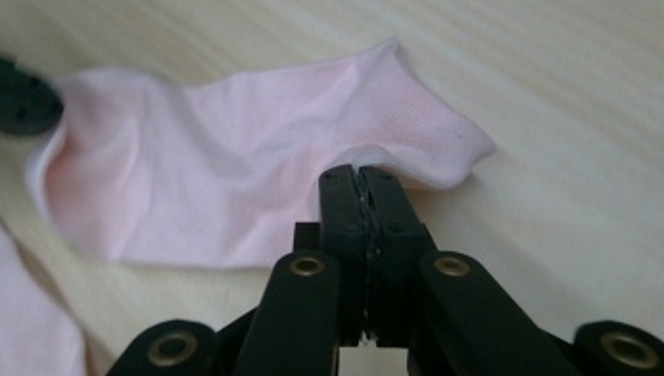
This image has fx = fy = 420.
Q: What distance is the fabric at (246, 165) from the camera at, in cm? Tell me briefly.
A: About 14.6 centimetres from the camera.
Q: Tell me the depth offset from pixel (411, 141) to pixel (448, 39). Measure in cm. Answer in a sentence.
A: It's 2.6 centimetres farther away.
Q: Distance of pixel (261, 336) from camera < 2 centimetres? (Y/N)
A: N.
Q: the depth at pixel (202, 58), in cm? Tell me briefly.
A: About 17.4 centimetres.
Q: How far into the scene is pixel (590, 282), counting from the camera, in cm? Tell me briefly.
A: 13.5 centimetres from the camera.
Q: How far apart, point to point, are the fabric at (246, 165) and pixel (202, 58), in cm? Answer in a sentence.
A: It's about 6.1 centimetres.
